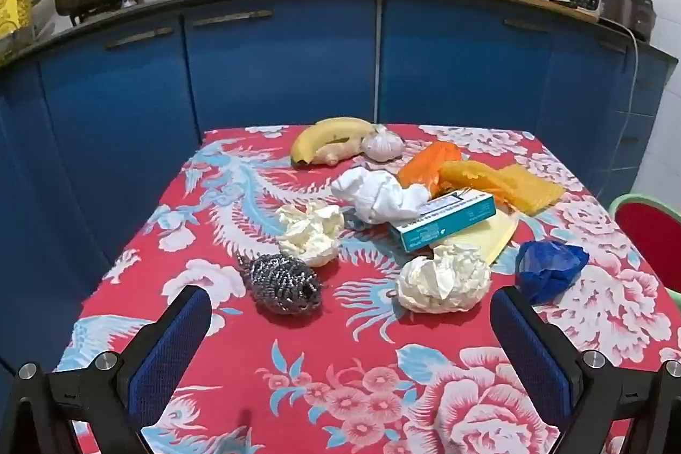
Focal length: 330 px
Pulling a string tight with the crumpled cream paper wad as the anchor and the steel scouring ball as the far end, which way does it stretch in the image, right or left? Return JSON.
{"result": "left"}
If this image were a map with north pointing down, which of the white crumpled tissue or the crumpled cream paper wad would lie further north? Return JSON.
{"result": "the crumpled cream paper wad"}
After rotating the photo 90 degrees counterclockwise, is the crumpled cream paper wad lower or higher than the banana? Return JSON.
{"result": "higher"}
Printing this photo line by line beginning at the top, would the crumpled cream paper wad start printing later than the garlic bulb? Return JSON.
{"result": "yes"}
